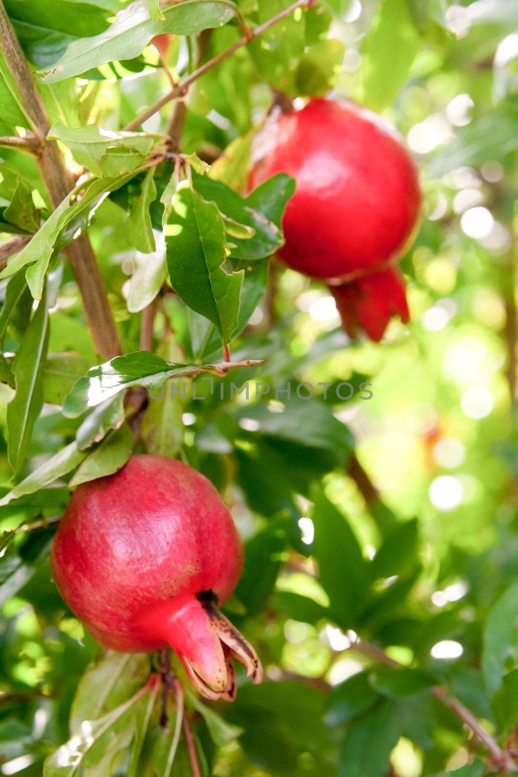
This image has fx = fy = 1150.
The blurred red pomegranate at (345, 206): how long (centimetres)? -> 10.8 cm
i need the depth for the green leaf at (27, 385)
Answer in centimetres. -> 43.8 cm
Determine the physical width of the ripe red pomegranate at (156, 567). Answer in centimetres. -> 6.5 cm
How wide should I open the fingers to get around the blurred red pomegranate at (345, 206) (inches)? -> 2.4 in
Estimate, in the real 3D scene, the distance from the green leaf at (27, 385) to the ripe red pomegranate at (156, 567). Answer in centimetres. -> 8.8 cm
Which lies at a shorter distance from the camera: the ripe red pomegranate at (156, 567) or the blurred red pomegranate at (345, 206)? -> the ripe red pomegranate
